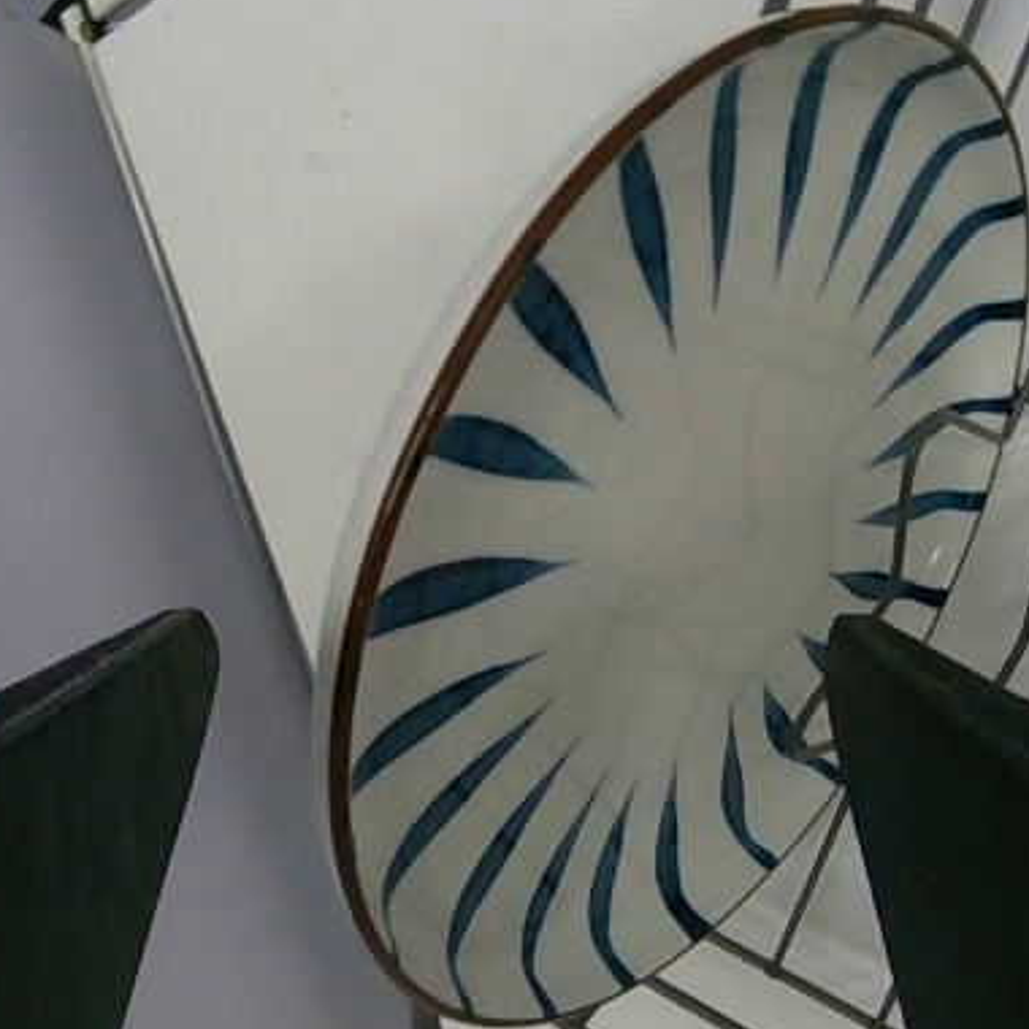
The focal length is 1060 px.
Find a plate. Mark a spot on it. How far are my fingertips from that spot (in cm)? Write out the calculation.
Where the fingertips would meet: pixel (518, 635), depth ≈ 14.9 cm
Plate: pixel (626, 510), depth ≈ 18.6 cm
Ahead = object depth − fingertip depth = 18.6 − 14.9 = 3.7 cm
Right of the fingertips ≈ 1.8 cm
Down from the fingertips ≈ -1.8 cm
Total distance = √(ahead² + right² + down²) = √(3.7² + 1.8² + (-1.8)²) = 4.5 cm
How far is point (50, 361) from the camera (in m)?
0.386
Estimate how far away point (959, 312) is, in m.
0.245
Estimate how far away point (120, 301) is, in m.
0.407
